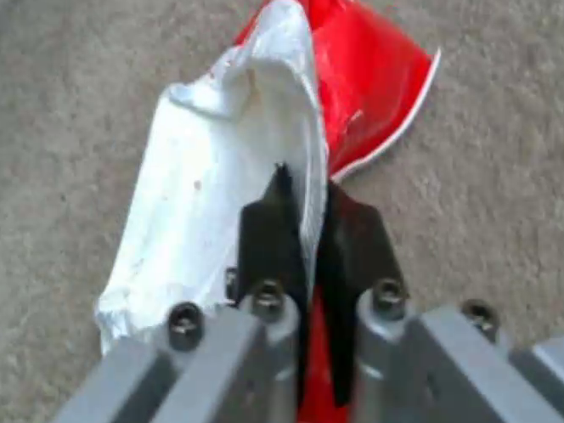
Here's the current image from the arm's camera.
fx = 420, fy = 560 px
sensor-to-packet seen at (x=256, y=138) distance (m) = 0.144
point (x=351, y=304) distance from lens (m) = 0.094
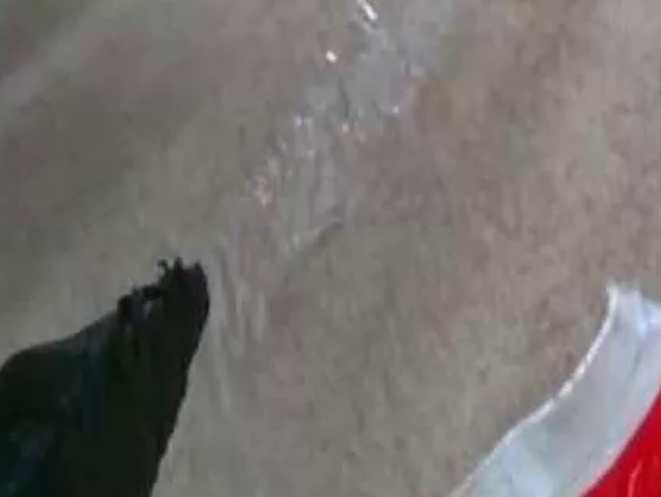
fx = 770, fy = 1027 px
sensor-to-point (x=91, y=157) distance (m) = 0.346
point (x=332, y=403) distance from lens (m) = 0.242
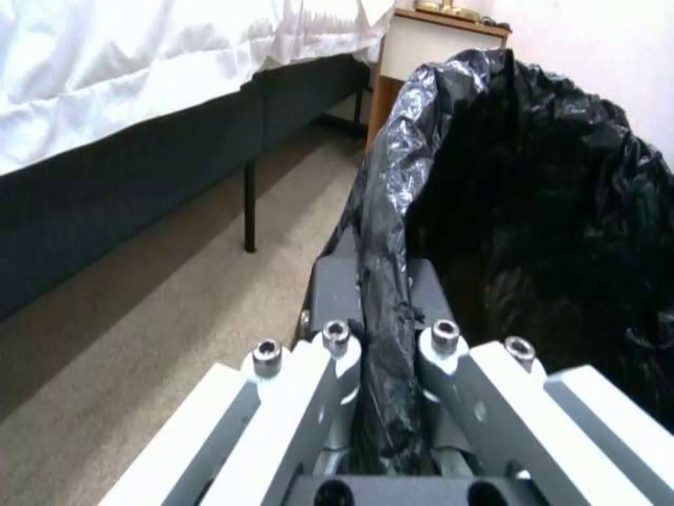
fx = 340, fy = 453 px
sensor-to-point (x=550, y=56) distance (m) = 1.334
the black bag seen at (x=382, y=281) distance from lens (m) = 0.105
